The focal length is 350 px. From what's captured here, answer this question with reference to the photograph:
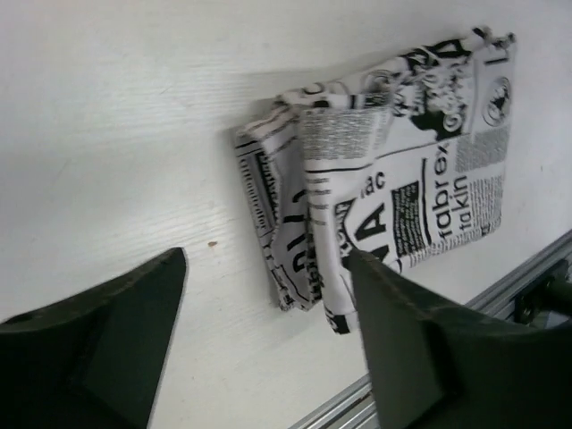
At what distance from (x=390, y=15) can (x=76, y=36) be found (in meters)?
0.263

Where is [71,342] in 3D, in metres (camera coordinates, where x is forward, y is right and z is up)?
(0.070, -0.042, -0.025)

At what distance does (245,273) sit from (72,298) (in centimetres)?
19.5

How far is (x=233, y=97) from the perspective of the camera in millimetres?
251

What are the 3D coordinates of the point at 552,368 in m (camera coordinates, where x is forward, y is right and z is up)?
(0.043, 0.034, -0.018)

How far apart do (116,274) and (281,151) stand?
5.50 inches

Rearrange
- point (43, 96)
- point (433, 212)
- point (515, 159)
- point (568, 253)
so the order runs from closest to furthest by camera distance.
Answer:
1. point (43, 96)
2. point (433, 212)
3. point (515, 159)
4. point (568, 253)

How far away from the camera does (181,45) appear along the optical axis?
22.6cm

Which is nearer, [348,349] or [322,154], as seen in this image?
[322,154]

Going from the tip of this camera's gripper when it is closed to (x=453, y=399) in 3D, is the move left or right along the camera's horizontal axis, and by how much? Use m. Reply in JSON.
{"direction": "right", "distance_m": 0.038}

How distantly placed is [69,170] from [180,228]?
3.03 inches

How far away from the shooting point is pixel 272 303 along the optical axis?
0.304 metres

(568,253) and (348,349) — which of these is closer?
(348,349)

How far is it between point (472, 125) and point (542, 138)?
290 millimetres

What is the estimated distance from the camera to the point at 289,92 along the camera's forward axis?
264 mm

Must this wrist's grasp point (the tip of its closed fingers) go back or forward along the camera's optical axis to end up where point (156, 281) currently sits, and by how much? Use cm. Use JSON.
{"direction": "back", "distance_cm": 3.3}

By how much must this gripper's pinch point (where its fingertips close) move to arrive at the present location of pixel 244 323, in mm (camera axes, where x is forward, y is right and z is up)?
(142, -24, -71)

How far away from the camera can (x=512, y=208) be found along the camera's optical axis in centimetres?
52.5

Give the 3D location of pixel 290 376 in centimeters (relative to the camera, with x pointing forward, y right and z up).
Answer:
(33.1, 1.0, -15.0)

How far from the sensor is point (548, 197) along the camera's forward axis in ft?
1.935

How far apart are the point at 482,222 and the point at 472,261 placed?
0.123 m

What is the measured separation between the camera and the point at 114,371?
8.8cm

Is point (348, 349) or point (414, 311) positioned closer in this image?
point (414, 311)

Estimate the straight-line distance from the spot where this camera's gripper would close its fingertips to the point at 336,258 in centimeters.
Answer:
11.7

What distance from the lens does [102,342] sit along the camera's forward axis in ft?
0.272

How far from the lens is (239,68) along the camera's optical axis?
25.0 cm

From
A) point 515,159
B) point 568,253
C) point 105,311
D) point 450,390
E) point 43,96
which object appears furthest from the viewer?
point 568,253
